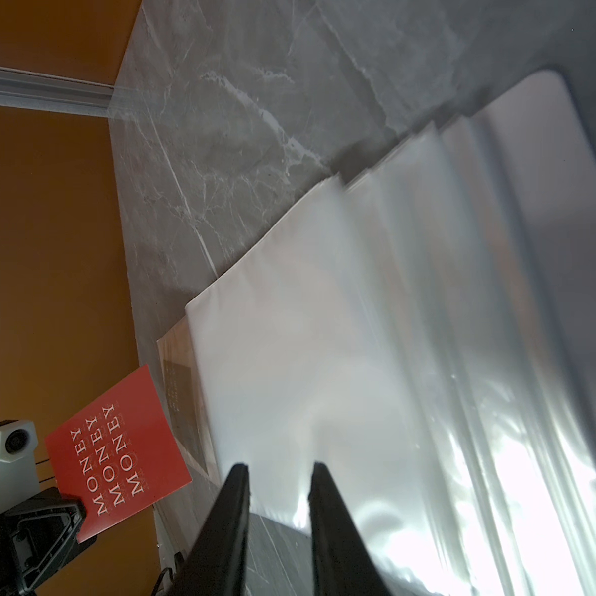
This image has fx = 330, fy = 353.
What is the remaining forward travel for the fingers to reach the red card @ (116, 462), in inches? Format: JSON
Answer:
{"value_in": 4.9}
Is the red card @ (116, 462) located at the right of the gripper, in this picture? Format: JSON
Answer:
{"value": false}
